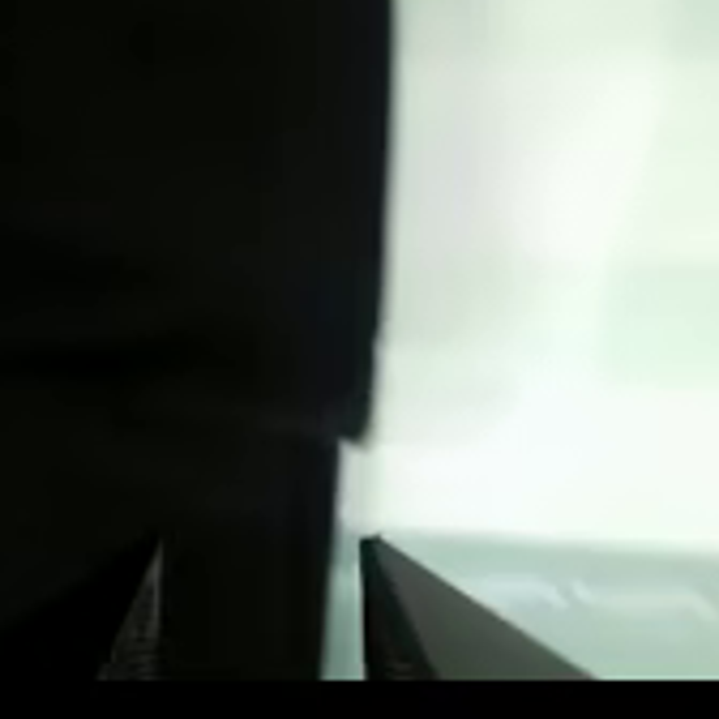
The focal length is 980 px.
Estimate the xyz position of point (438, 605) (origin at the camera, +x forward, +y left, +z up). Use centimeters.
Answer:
(15.9, -1.3, -4.0)

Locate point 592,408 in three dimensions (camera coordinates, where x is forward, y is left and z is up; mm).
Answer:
(235, -54, -12)

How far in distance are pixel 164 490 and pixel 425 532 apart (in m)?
0.07

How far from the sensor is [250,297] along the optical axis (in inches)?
8.66

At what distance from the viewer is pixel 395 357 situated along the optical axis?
0.751 feet

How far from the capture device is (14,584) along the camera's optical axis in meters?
0.27

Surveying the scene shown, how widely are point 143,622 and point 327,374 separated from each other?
3.25 inches

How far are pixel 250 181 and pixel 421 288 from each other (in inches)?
1.75

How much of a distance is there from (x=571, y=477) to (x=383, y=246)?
0.08 m

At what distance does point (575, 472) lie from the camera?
248 mm

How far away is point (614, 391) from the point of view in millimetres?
232

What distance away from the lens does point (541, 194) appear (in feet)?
0.67

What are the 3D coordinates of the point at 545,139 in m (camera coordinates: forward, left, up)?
(0.196, -0.036, 0.043)

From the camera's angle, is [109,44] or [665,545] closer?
[109,44]

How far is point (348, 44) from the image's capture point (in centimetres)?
18.6

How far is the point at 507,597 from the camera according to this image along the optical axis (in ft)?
0.90

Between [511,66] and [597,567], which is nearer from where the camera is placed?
[511,66]

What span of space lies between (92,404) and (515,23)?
5.17 inches

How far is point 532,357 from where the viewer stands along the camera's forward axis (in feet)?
0.75

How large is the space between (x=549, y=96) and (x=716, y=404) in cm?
8.6

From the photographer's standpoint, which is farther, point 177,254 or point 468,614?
point 177,254
